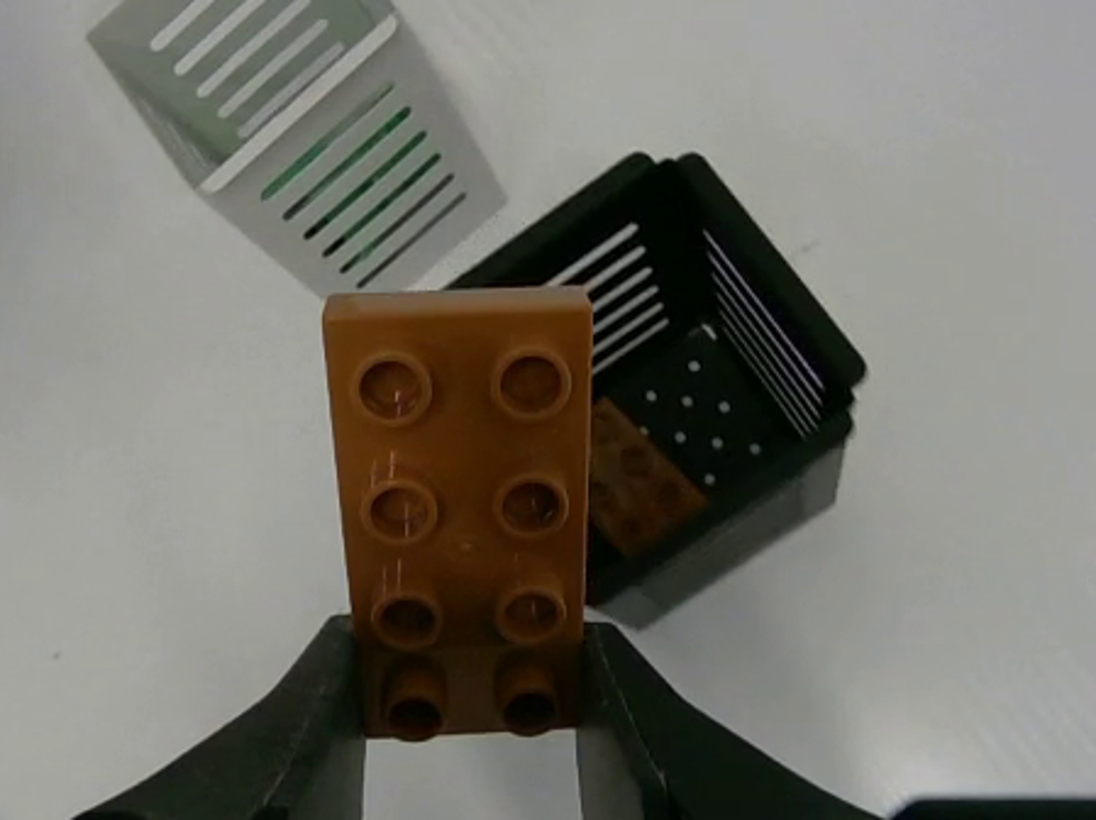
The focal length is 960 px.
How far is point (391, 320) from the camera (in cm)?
11.0
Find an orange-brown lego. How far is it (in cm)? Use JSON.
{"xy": [457, 389], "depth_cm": 11.4}
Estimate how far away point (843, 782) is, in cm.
28.2
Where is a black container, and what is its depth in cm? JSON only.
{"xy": [716, 352], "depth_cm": 31.6}
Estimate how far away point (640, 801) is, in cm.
8.6
